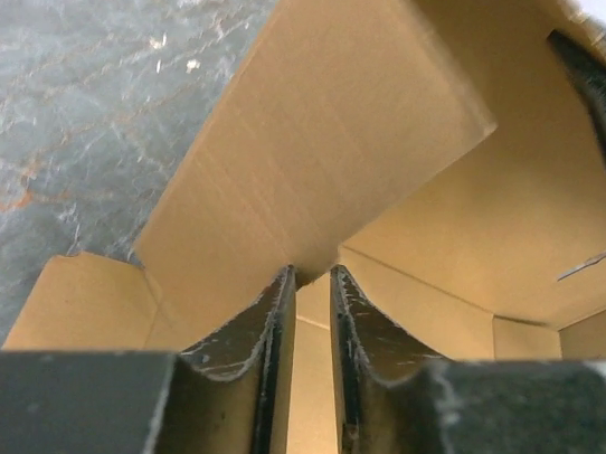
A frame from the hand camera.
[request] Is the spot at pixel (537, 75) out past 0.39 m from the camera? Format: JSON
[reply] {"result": false}
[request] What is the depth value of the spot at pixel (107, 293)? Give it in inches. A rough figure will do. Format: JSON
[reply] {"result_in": 8}
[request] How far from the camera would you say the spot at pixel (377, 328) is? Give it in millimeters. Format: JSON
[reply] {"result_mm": 92}
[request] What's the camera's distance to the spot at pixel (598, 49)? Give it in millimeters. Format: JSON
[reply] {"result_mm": 132}
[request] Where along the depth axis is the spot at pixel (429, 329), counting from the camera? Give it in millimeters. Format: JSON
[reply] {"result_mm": 295}
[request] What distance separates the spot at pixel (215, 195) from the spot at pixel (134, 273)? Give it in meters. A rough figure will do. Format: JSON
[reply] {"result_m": 0.09}
